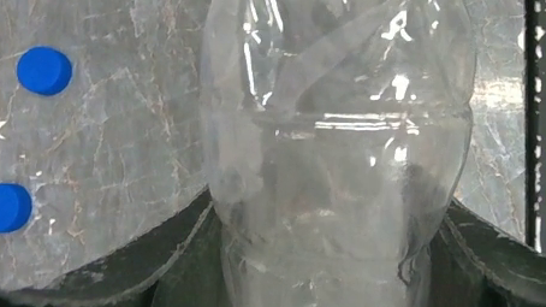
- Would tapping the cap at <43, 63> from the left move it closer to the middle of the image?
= yes
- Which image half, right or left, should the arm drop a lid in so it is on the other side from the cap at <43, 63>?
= right
